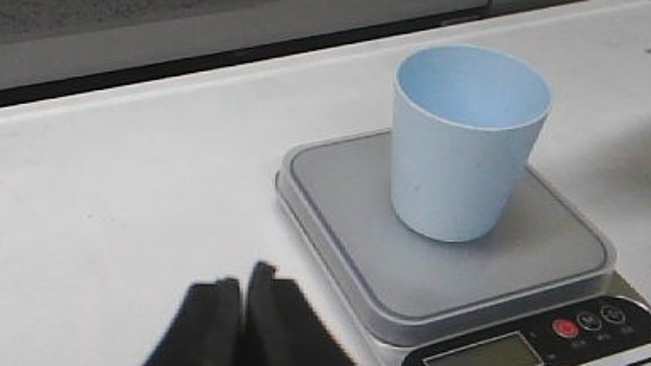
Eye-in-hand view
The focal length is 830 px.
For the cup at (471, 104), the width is 66 millimetres.
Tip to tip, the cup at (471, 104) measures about 100 millimetres.
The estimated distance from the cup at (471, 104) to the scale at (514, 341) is 121 millimetres.
